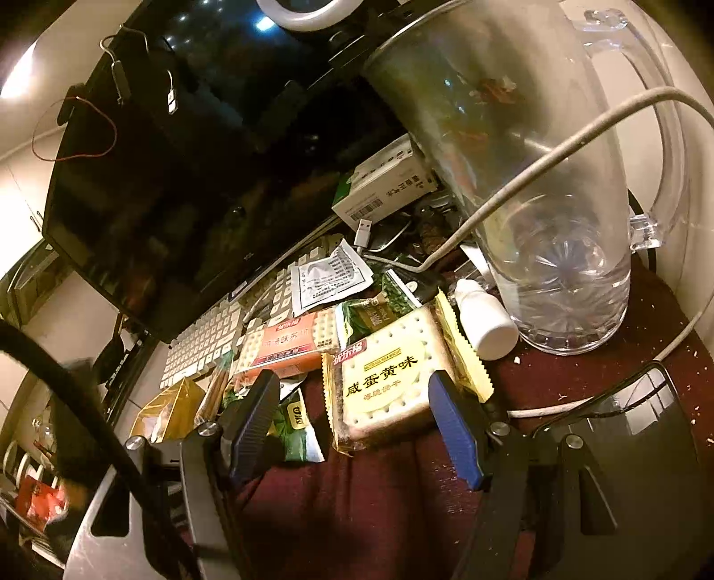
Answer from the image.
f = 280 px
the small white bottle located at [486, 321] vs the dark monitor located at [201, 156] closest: small white bottle
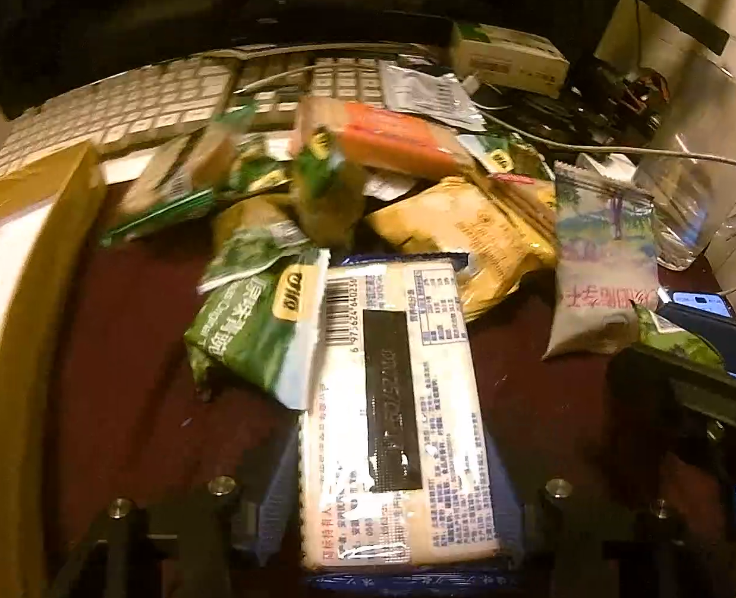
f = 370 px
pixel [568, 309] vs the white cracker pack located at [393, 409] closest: white cracker pack located at [393, 409]
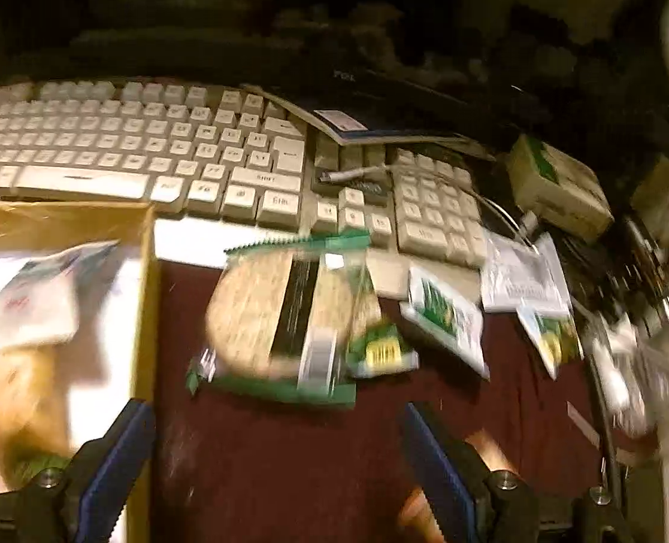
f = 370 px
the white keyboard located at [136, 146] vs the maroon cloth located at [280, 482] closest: maroon cloth
